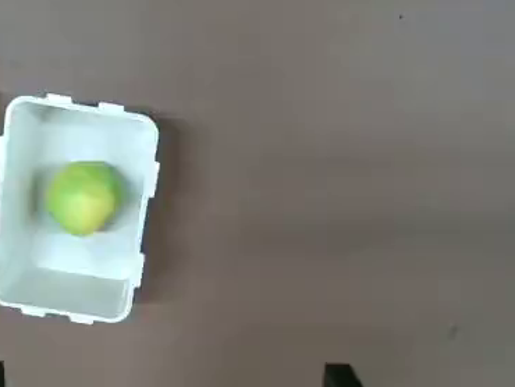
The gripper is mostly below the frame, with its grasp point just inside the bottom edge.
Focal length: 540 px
gripper to the white box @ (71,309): go left or go right? -> Left.
Distance from the jaw tips to the white box along the approach axis? -> About 39.9 centimetres.
Is 20 centimetres more than the distance from the fingertips to the apple? Reply YES or NO. -> NO.
